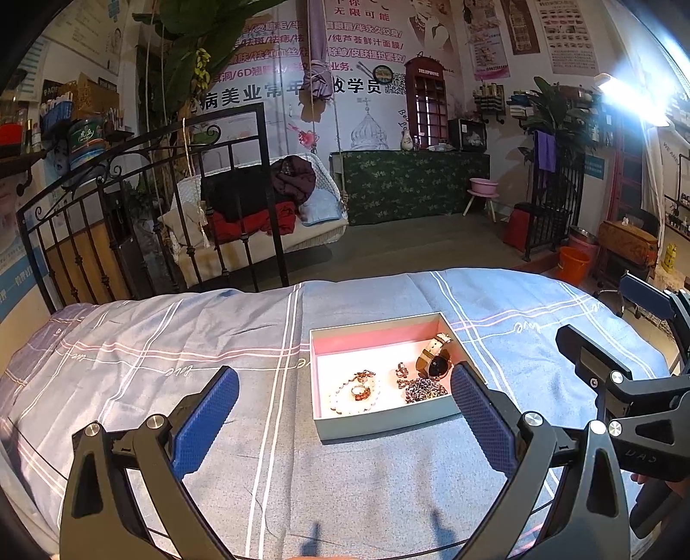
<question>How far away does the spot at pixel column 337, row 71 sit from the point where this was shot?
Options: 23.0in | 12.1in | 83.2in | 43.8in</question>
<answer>83.2in</answer>
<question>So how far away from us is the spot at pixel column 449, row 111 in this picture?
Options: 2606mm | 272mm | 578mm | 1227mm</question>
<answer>2606mm</answer>
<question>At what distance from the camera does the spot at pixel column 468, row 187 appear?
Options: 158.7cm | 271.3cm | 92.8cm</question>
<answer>271.3cm</answer>
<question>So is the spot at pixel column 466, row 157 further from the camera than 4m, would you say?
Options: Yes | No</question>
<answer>No</answer>
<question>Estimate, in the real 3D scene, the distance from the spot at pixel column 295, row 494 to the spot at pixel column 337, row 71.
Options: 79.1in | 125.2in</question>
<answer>125.2in</answer>
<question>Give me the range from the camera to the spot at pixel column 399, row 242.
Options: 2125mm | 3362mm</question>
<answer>2125mm</answer>
